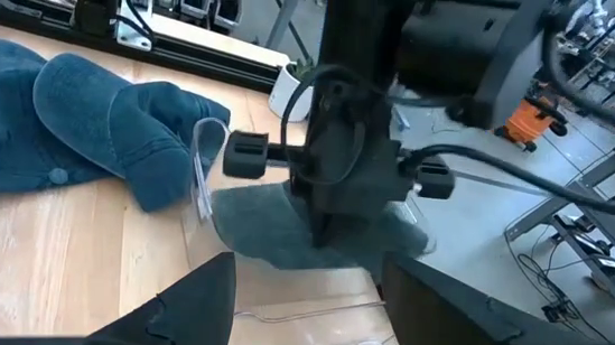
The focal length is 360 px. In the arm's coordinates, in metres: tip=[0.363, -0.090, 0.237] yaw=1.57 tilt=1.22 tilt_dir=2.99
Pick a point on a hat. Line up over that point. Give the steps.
Hat: at (292, 229)
Spot straight below the gripper: below the image
Offset right in the image ≈ 0.068 m
Offset up in the image ≈ 0.167 m
Image right, in the arm's axes = (cos(yaw), sin(yaw)) = (cos(1.57), sin(1.57)) = (0.001, 1.000)
Image up, in the arm's axes = (-sin(yaw), cos(yaw)) = (-1.000, 0.001)
Move = offset right × image right + offset up × image up = 0.068 × (0.001, 1.000) + 0.167 × (-1.000, 0.001) = (-0.167, 0.068) m
Target = tip + move = (0.363, -0.090) + (-0.167, 0.068) = (0.196, -0.022) m
Distance to move = √((-0.167)² + 0.068²) = 0.180 m
Lined up before moving (within 0.02 m)? 0.180 ≥ 0.02, so no
